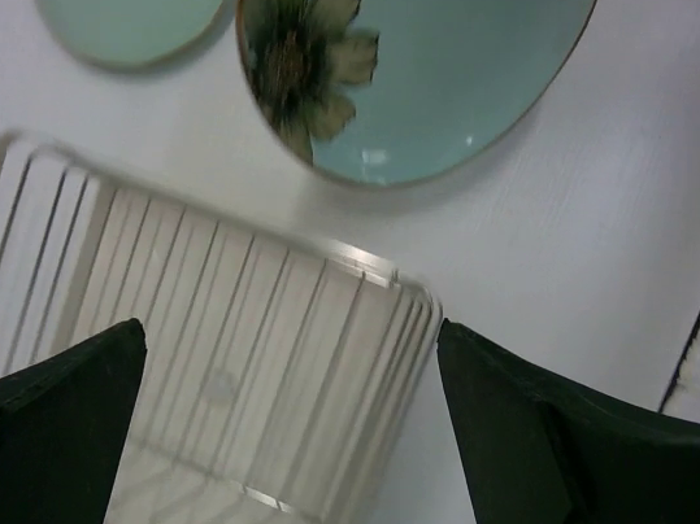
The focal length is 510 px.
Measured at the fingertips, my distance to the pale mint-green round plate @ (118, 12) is 0.425 metres.
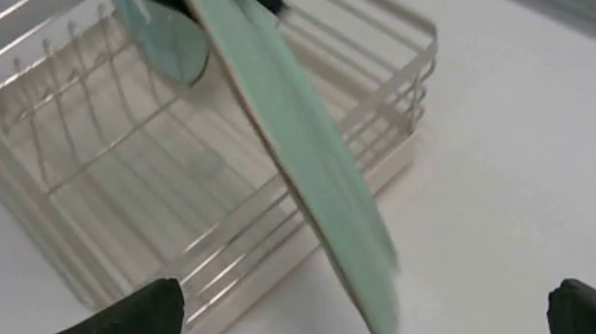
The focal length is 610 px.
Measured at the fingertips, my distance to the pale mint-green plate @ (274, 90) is 0.071 metres.
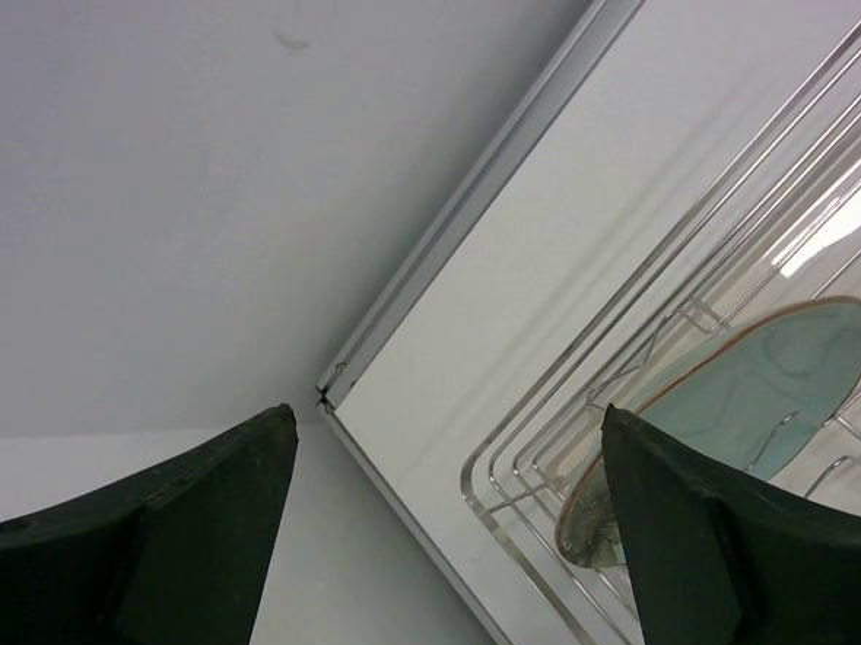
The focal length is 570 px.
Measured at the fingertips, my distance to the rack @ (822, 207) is 0.367 metres.
